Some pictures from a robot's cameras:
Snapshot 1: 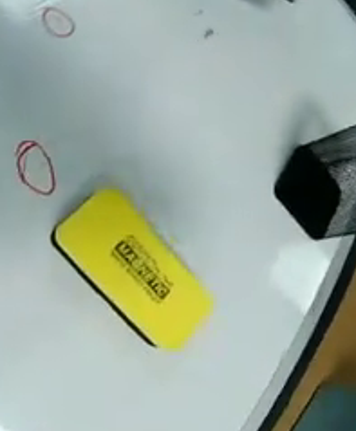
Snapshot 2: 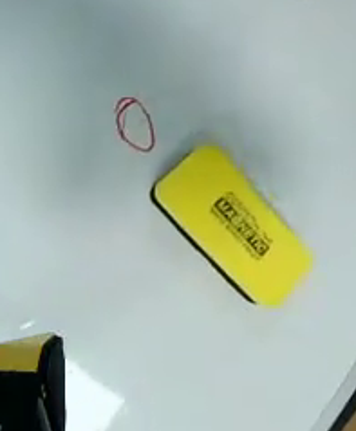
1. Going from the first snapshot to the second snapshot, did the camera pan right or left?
Left.
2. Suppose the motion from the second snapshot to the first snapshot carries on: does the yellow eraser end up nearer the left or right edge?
Left.
